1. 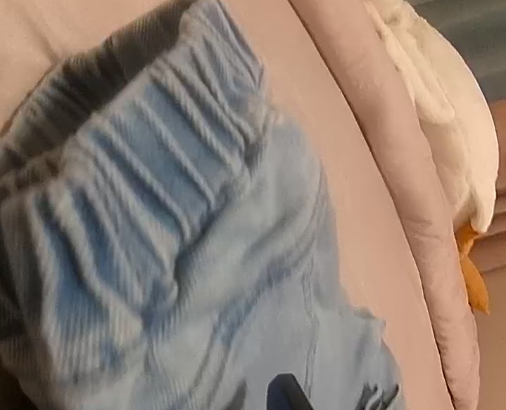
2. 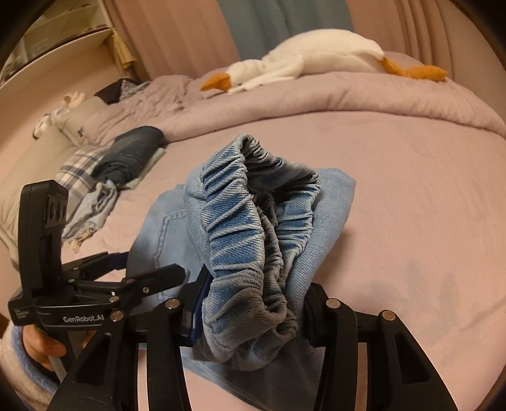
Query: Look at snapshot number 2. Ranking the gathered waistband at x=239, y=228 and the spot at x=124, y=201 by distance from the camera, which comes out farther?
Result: The spot at x=124, y=201
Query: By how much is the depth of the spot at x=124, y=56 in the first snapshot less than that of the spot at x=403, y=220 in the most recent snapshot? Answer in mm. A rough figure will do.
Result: 54mm
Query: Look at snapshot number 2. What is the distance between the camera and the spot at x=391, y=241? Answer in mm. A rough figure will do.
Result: 170mm
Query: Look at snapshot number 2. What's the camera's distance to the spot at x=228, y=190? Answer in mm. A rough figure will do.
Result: 84mm
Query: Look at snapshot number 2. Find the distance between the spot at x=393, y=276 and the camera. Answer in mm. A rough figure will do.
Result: 146mm
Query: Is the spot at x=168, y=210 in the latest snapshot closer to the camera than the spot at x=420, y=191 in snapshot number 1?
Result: Yes
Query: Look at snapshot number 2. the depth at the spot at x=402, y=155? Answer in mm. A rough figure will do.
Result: 241mm
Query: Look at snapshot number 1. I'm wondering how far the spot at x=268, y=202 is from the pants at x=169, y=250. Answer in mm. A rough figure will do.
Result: 45mm
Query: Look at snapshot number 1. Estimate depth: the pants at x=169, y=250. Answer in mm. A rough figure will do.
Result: 101mm
